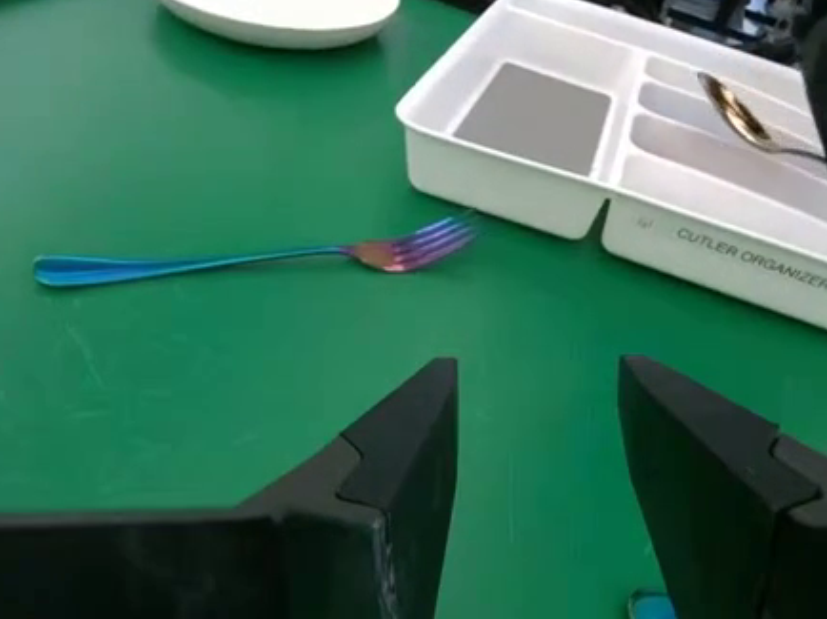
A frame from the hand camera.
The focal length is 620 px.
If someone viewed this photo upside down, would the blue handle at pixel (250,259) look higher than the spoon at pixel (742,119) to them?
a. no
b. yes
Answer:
b
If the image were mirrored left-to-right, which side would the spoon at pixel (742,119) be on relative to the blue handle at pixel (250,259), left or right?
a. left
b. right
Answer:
a
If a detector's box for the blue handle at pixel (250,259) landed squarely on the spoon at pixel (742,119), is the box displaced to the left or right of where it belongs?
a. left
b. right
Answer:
b
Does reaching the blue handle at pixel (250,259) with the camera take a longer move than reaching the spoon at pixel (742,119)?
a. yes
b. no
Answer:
b
